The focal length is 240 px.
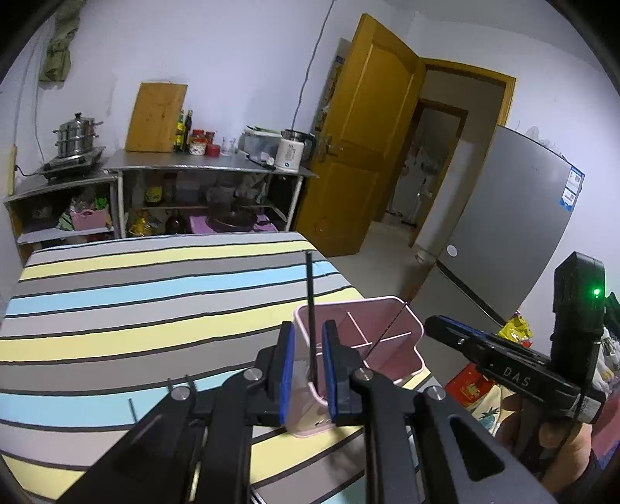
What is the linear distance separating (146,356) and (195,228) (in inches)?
44.92

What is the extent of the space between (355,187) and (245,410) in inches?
71.64

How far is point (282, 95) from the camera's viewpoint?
132.0 centimetres

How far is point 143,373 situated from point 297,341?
0.213 metres

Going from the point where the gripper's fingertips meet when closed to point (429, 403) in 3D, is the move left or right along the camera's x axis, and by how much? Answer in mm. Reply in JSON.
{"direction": "right", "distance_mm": 41}

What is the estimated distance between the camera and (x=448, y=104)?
2.027 m

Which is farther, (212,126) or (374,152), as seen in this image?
(374,152)

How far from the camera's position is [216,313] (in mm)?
360

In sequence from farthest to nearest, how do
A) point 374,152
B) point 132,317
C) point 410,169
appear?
point 410,169 → point 374,152 → point 132,317

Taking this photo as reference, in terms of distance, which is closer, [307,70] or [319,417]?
[319,417]

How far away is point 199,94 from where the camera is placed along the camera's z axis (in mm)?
1052

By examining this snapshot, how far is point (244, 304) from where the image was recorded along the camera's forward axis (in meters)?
0.397

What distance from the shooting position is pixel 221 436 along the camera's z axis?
51 mm

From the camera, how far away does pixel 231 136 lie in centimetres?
133.5

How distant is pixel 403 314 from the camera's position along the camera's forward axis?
27.4 centimetres

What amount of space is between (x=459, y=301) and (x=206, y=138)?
165.4cm

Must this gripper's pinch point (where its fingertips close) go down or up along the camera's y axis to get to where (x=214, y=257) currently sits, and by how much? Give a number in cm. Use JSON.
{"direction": "up", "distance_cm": 5.2}

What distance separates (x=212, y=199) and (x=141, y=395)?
138.3 centimetres

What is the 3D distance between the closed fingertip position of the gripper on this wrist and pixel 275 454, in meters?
0.198

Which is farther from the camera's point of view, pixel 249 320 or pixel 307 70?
pixel 307 70

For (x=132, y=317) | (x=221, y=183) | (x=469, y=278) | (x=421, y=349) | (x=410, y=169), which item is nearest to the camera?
(x=132, y=317)

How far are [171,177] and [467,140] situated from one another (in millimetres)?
2931

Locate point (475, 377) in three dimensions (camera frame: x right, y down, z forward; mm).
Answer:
(924, 607, 951)

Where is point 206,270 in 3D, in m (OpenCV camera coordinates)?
(-0.195, 0.009, 0.441)

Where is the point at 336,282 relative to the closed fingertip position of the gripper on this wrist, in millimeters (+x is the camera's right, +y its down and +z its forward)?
(67, 3, 393)

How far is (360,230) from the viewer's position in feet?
6.804

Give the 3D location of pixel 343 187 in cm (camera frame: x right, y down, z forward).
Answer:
(27.6, -56.7, 166.0)
